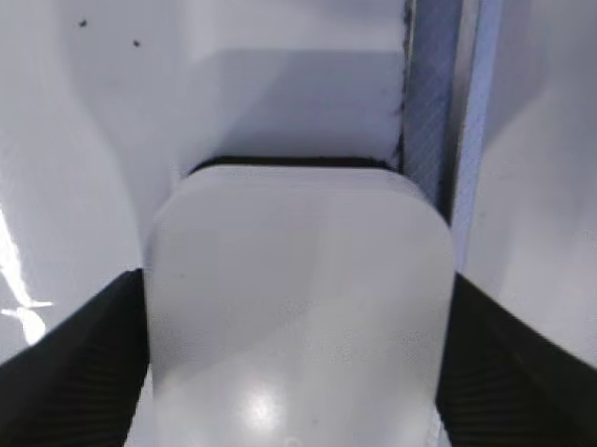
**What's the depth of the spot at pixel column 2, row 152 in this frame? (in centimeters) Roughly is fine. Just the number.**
13

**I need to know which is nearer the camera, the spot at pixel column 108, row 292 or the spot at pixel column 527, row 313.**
spot at pixel column 108, row 292

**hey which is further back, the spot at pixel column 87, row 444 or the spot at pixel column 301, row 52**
spot at pixel column 301, row 52

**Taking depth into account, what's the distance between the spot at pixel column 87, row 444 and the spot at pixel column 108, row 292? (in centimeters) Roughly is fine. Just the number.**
3

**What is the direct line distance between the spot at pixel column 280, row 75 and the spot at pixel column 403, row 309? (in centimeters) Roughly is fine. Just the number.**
6

